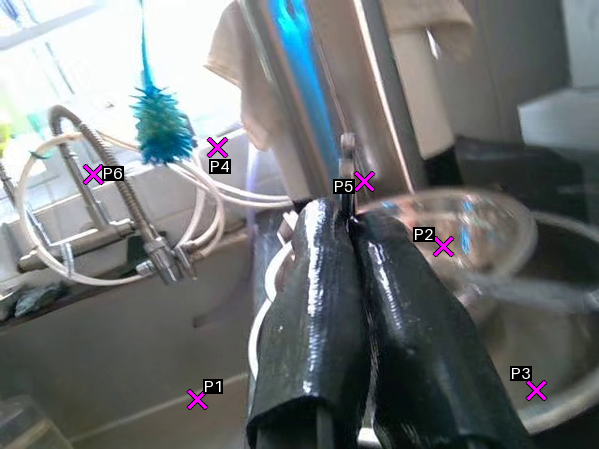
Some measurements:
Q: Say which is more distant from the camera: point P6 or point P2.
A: Looks like point P6.
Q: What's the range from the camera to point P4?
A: Roughly 54.8 cm.
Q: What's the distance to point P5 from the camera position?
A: I'd say 33.0 cm.
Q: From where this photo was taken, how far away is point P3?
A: Its depth is about 14.3 cm.
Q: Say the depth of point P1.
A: 57.5 cm from the camera.
